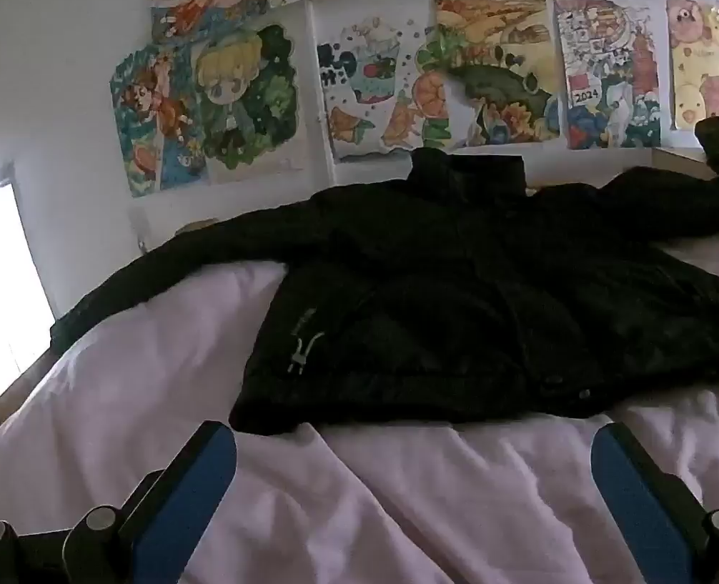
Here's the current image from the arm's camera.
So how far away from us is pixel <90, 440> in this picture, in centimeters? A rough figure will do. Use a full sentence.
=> The image puts pixel <90, 440> at a depth of 29 cm.
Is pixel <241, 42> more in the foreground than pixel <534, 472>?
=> No.
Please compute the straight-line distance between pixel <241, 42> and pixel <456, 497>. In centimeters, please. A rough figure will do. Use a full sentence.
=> The segment joining pixel <241, 42> and pixel <456, 497> has a length of 98 cm.
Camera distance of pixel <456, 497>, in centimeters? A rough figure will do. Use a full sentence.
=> From the lens, pixel <456, 497> is about 22 cm away.
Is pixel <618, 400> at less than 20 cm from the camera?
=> No.
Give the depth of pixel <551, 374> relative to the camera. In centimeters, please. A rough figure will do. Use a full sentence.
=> The estimated depth of pixel <551, 374> from the camera is 27 cm.
